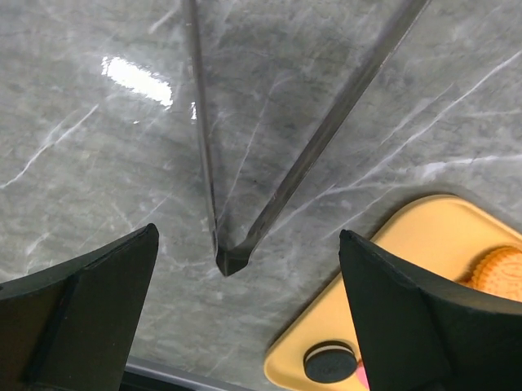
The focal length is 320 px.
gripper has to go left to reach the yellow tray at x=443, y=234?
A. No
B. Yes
A.
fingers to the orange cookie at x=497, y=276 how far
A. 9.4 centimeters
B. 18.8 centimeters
B.
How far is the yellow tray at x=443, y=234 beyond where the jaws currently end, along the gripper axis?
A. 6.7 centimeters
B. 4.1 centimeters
B.
